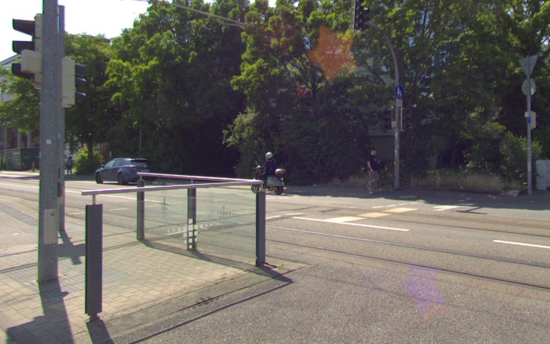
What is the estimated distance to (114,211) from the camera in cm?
1086

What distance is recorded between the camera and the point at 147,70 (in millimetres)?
29619

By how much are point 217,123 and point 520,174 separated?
2056 cm

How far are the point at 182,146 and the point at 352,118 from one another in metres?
13.0

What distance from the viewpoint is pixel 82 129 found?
40260 mm

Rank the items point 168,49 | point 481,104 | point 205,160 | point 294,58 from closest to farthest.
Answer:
point 481,104 → point 294,58 → point 168,49 → point 205,160

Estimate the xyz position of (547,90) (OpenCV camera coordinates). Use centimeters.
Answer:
(1350, -392, 2109)

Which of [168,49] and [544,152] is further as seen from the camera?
[168,49]

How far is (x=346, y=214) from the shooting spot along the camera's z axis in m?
9.62

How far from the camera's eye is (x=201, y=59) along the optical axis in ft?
99.9

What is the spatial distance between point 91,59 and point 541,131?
3437 cm

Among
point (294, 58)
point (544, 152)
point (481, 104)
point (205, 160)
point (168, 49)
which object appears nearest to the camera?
point (481, 104)

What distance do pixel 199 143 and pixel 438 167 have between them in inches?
642

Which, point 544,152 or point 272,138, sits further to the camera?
point 272,138

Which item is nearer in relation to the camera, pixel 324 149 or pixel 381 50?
pixel 381 50

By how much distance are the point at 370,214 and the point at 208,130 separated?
22.5 meters

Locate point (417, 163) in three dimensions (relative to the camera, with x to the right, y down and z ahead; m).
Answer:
(6.08, -0.36, 18.93)

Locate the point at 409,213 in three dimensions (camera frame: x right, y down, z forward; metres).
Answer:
(2.92, 0.87, 9.69)

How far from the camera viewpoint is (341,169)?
2215cm

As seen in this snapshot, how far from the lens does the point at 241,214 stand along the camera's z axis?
32.8 ft

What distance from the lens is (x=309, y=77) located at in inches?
942

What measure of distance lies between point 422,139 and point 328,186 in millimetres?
4433

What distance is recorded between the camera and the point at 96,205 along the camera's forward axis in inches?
477
